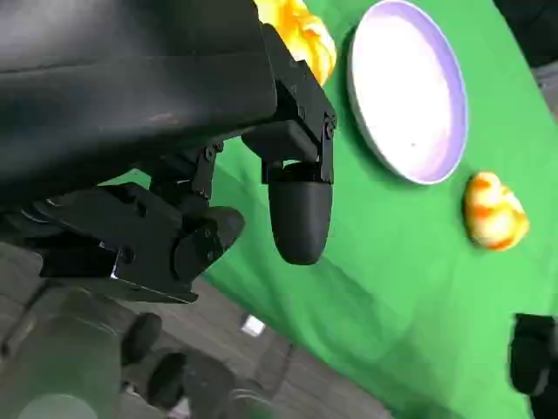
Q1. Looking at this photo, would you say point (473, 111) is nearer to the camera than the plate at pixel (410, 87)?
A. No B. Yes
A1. A

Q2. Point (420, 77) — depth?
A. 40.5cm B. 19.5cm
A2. A

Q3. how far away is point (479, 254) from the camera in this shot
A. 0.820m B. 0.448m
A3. B

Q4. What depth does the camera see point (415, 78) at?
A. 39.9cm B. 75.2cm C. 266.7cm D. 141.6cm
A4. A

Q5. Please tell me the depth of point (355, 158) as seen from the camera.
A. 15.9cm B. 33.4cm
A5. B

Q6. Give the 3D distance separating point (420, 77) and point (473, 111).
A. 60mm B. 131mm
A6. B

